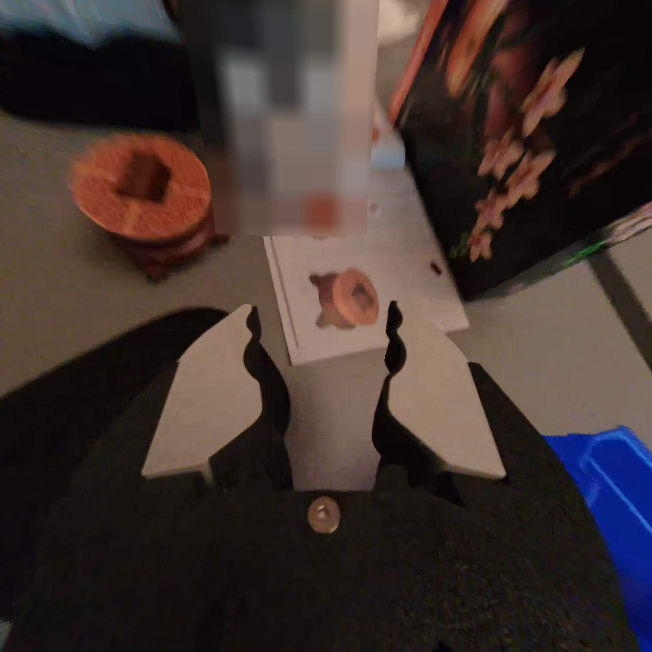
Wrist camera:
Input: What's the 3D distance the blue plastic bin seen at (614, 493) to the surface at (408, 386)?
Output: 16.7 centimeters.
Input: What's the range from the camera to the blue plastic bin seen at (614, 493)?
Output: 14.9 centimeters.
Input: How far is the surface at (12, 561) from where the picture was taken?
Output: 13.8 centimeters.
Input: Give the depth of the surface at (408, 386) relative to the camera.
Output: 8.0 centimeters.
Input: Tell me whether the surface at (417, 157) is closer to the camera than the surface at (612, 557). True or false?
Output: False.
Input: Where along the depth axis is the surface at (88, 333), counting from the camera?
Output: 19.3 centimeters.
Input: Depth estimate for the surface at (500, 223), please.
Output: 22.0 centimeters.
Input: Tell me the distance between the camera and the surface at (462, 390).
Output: 7.9 centimeters.
